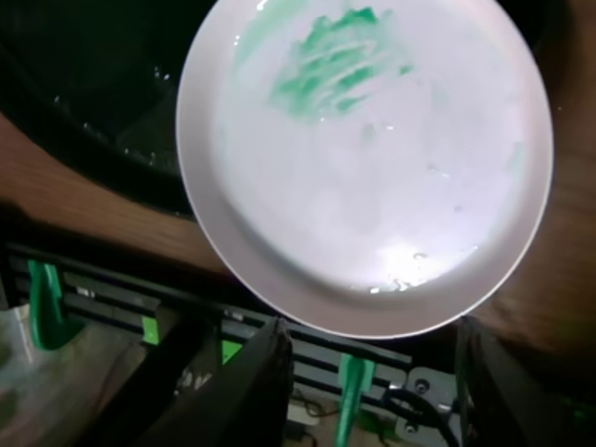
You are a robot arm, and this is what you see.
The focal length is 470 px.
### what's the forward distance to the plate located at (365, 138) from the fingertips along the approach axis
0.148 m or so.

